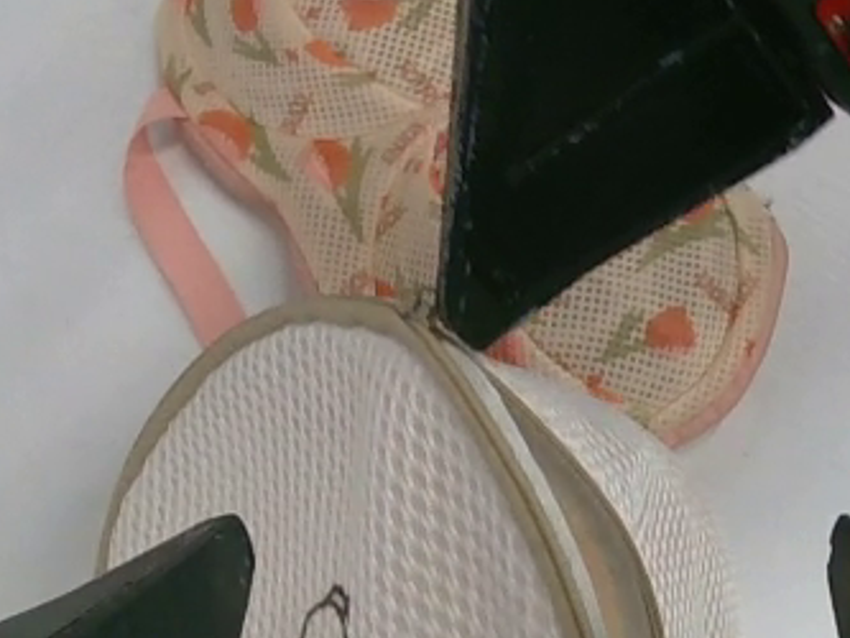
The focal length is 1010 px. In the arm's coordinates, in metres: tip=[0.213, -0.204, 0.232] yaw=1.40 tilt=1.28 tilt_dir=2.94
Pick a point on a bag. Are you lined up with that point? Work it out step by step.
Bag: pixel (542, 562)
Where the gripper would land if lowered vertically: (518, 596)
Offset right in the picture ~ 0.004 m
Offset up in the picture ~ 0.006 m
Picture right, in the arm's axes = (cos(yaw), sin(yaw)) = (cos(1.40), sin(1.40)) = (0.170, 0.985)
Picture up, in the arm's axes = (-sin(yaw), cos(yaw)) = (-0.985, 0.170)
Move = offset right * picture right + offset up * picture up = 0.004 * (0.170, 0.985) + 0.006 * (-0.985, 0.170) = (-0.005, 0.005) m
Goal = tip + move = (0.213, -0.204) + (-0.005, 0.005) = (0.208, -0.199) m
Distance to move = sqrt((-0.005)**2 + 0.005**2) = 0.007 m
Lined up (within 0.02 m)? 0.007 < 0.02, so yes
